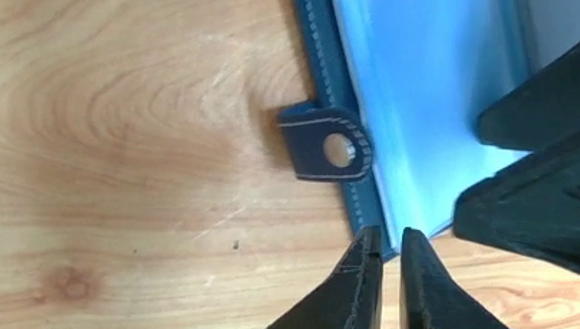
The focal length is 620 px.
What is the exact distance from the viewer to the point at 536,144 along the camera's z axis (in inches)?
8.43

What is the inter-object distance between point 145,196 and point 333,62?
0.069 meters

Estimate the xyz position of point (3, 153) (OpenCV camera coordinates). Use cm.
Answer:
(-7.1, -0.3, 17.1)

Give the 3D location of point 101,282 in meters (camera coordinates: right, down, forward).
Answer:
(-0.052, 0.033, 0.187)

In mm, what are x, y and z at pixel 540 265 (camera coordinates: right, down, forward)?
(111, 45, 261)

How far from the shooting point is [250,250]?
0.204 meters

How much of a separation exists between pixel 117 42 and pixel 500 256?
0.168 meters

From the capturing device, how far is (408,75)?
206mm

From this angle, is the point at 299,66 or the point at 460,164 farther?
the point at 460,164

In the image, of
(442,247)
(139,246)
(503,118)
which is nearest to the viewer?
(139,246)

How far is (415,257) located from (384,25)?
102 millimetres

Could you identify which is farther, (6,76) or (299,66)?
(299,66)

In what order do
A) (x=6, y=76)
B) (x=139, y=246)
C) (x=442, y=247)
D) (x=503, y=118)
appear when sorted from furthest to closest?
1. (x=442, y=247)
2. (x=503, y=118)
3. (x=139, y=246)
4. (x=6, y=76)

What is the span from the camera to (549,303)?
26.8 cm

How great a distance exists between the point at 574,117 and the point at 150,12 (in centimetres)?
14.1

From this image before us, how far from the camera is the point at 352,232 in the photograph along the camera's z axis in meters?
0.217

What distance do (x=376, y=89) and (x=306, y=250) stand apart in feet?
0.193

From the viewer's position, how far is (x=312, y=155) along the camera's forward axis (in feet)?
0.623

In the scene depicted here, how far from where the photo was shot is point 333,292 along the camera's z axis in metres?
0.102

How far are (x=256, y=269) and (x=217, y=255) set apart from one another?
1.4 cm

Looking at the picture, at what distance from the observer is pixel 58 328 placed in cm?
18.4

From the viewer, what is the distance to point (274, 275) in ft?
0.684
